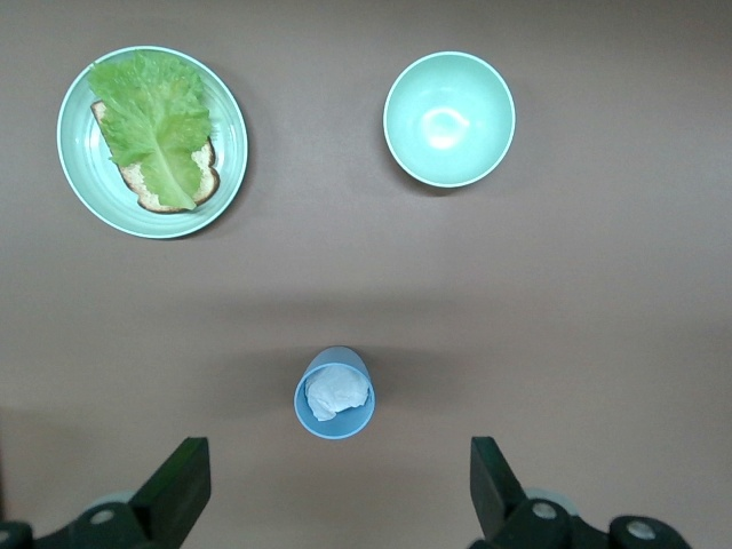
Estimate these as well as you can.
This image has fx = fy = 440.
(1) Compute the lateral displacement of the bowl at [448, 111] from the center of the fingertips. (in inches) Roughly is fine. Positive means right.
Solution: 4
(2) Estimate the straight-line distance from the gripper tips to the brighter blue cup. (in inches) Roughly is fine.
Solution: 12
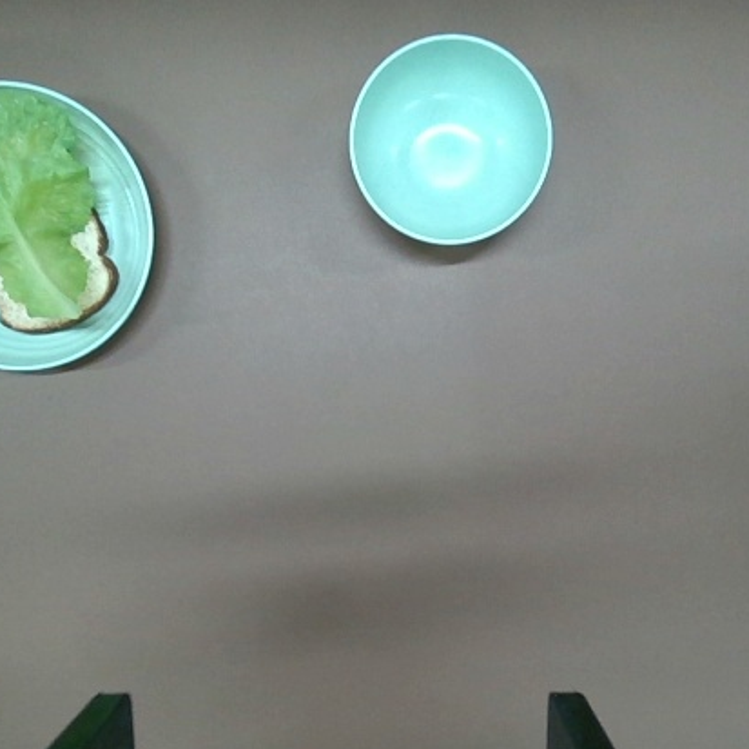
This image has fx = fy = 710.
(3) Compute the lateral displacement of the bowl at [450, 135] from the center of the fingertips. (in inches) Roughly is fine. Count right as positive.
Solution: 2
